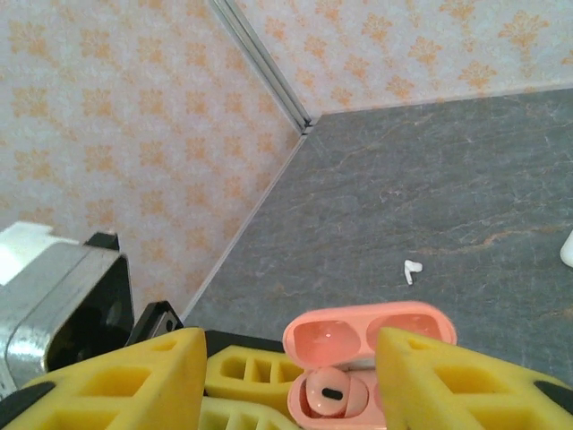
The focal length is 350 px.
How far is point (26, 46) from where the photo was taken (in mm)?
523

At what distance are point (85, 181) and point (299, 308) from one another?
0.42 meters

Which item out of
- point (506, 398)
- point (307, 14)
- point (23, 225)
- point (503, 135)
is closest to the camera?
point (506, 398)

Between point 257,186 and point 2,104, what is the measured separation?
0.50m

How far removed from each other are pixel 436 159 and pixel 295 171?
0.30 metres

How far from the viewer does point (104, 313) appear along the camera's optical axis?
11.2cm

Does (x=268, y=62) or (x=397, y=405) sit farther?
(x=268, y=62)

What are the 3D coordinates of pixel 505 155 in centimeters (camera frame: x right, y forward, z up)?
(30.7, 49.5, 8.1)

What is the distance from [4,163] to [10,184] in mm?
33

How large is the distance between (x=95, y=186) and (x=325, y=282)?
1.414 ft

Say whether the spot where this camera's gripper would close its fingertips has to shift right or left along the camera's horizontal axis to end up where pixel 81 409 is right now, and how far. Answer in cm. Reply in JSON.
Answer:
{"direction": "left", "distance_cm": 3.5}

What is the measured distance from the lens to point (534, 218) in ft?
1.37

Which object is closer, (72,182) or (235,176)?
(72,182)

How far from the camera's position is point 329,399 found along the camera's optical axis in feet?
0.39

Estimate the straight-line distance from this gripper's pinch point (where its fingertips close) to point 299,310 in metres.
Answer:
0.45

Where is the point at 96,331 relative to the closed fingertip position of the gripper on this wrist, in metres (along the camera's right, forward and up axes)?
(-0.062, 0.017, -0.003)

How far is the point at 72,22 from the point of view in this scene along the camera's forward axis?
0.56m

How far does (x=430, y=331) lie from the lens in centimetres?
11.9

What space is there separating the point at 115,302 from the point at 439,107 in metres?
0.65

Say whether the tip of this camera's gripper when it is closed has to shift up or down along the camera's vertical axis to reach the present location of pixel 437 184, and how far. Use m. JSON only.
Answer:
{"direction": "up", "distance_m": 0.078}

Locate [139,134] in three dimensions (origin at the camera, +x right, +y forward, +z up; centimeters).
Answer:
(-28.2, 65.1, 14.4)

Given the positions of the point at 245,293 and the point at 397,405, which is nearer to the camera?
the point at 397,405

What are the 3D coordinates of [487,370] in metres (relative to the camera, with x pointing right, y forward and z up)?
(0.039, 0.068, -0.031)

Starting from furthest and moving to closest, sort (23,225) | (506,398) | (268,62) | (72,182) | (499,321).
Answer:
(268,62), (72,182), (499,321), (23,225), (506,398)

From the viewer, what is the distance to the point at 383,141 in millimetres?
662

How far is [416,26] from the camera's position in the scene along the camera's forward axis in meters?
0.57

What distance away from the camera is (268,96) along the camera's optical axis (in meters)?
0.85
